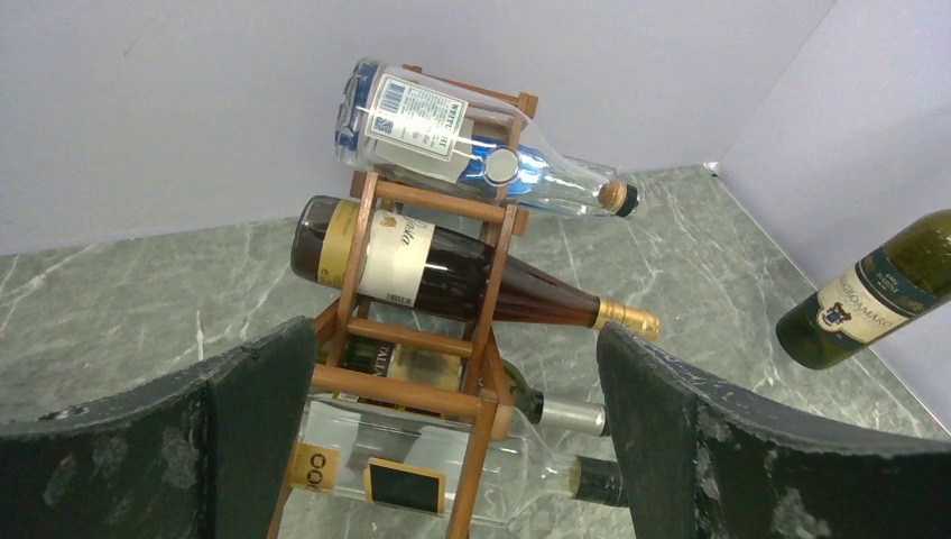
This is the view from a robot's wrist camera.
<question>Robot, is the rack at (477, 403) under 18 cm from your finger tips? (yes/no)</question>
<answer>yes</answer>
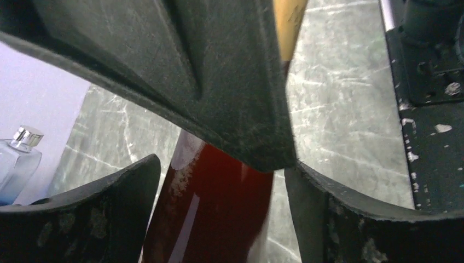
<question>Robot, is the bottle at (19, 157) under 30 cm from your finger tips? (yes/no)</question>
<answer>no</answer>
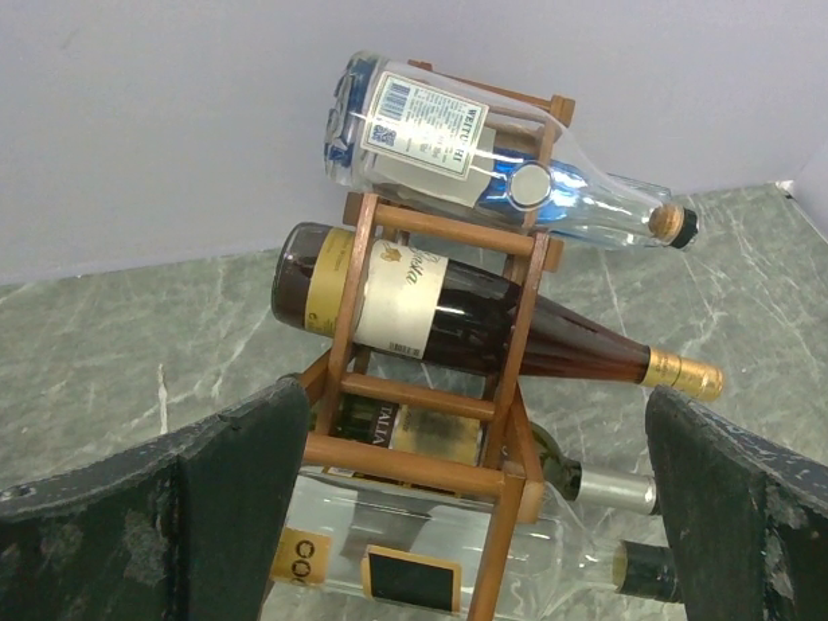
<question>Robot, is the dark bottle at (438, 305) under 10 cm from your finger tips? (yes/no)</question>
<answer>no</answer>
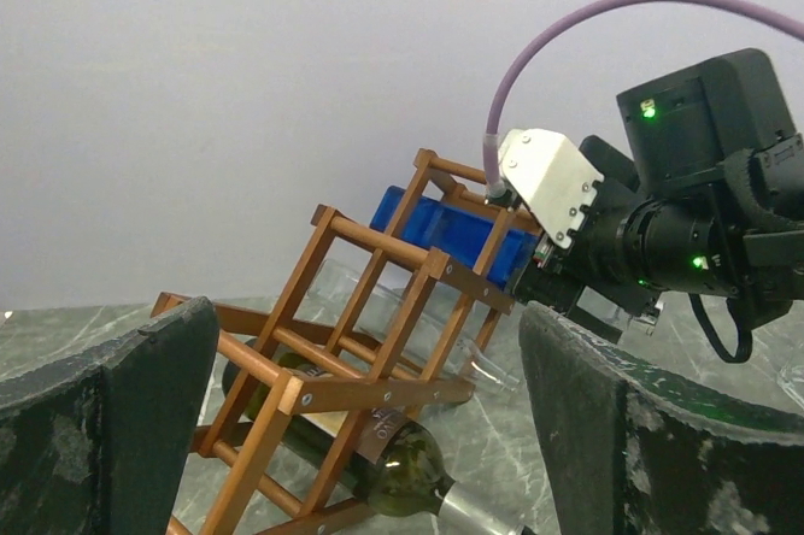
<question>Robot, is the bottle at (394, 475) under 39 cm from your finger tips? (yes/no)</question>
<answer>yes</answer>
